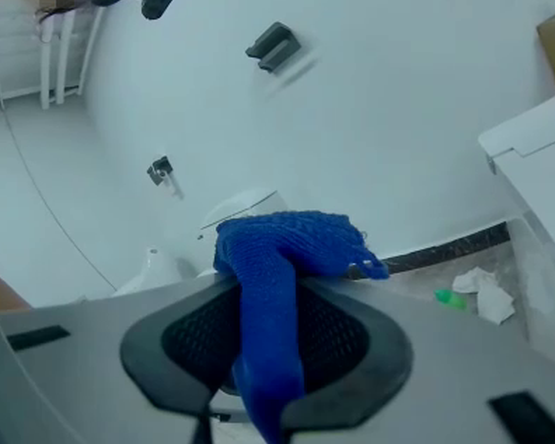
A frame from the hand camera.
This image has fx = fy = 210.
### Give the depth of the surface at [290, 200] relative to the camera. [inches]
roughly 38.7 inches

### I'd like to know which is nearer the camera: the surface at [349, 135] or the surface at [360, 70].
the surface at [360, 70]

### Tell me the distance from the viewpoint to the surface at [355, 128]. [inches]
roughly 26.4 inches

### Estimate the distance that separates the surface at [290, 200] and the surface at [349, 135]. [inches]
roughly 16.1 inches

### Check whether the distance from the camera to the surface at [387, 132] is below 50 inches.
yes

